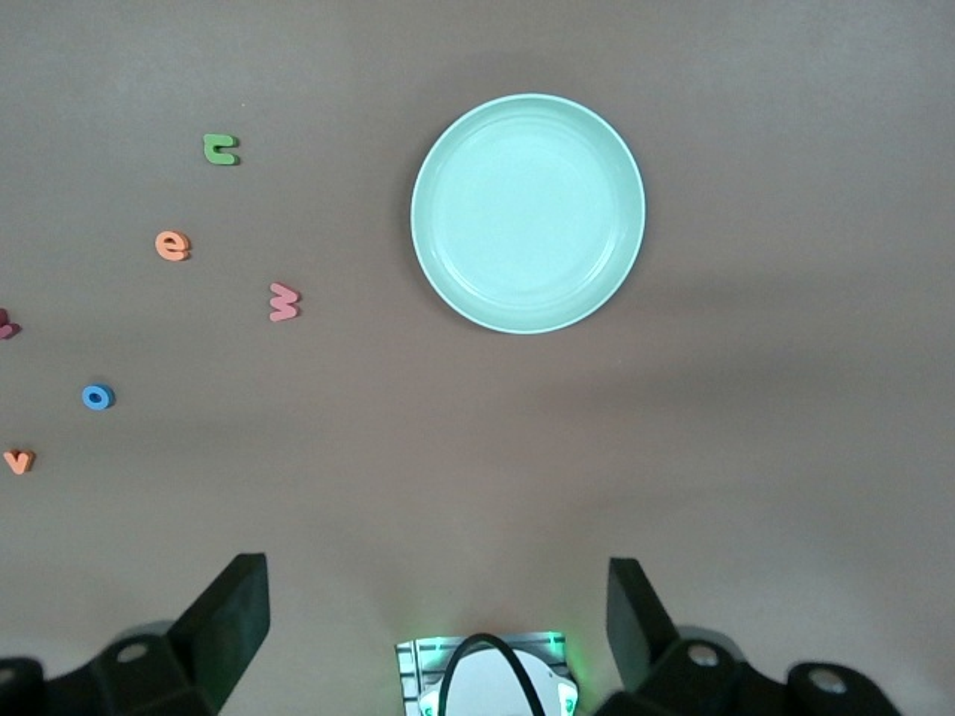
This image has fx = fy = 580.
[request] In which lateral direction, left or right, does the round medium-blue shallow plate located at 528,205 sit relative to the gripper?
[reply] From what I can see, right.
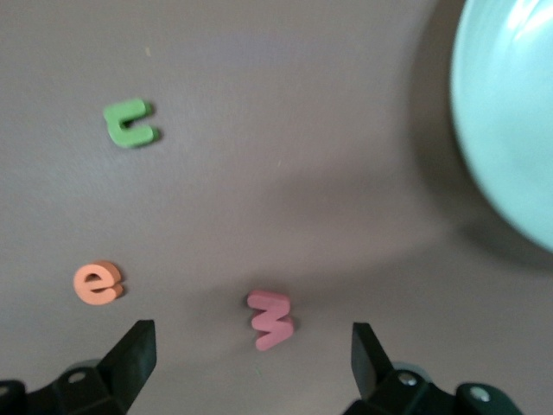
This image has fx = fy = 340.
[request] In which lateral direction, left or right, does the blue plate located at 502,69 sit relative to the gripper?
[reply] From what I can see, right.
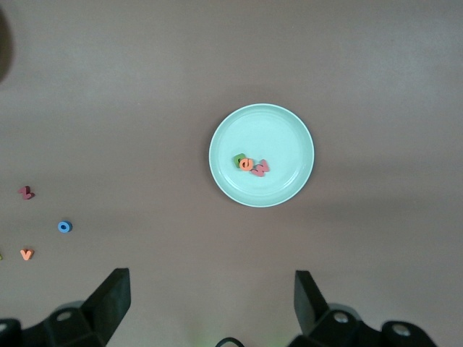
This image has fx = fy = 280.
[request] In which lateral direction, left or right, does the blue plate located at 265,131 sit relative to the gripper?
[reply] From what I can see, right.
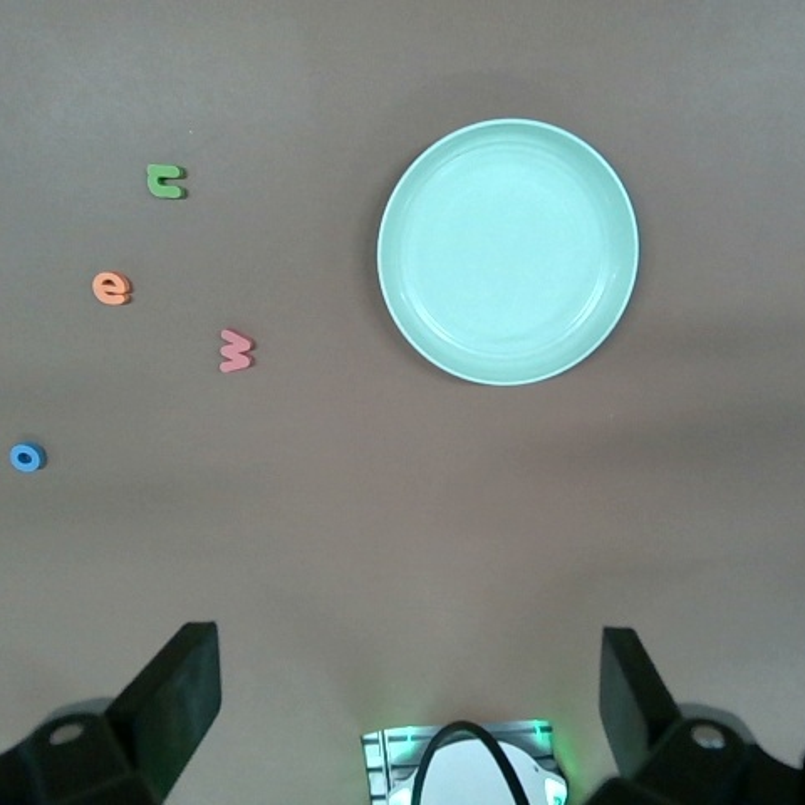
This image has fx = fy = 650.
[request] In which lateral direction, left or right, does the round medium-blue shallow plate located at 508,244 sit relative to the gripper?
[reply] From what I can see, right.
